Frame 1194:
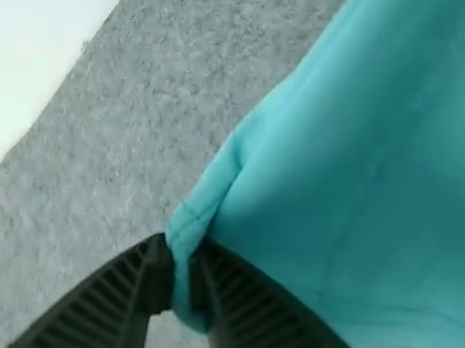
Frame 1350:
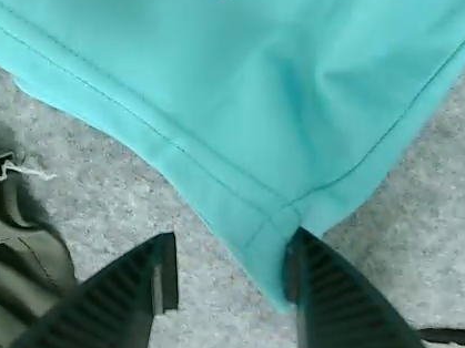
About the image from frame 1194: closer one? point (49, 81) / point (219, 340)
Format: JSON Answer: {"answer": "point (219, 340)"}
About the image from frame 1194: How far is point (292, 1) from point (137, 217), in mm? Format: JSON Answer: {"answer_mm": 157}
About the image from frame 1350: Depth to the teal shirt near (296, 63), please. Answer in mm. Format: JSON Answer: {"answer_mm": 176}
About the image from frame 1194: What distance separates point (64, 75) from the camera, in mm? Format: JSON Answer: {"answer_mm": 367}
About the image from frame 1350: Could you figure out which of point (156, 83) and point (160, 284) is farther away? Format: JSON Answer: {"answer": "point (156, 83)"}
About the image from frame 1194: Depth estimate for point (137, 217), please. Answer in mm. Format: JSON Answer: {"answer_mm": 308}
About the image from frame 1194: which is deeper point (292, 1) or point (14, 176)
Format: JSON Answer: {"answer": "point (14, 176)"}
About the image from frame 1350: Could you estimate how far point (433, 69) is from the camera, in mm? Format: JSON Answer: {"answer_mm": 181}
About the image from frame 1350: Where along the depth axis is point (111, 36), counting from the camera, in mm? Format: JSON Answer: {"answer_mm": 169}
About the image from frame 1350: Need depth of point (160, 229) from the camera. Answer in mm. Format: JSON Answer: {"answer_mm": 212}
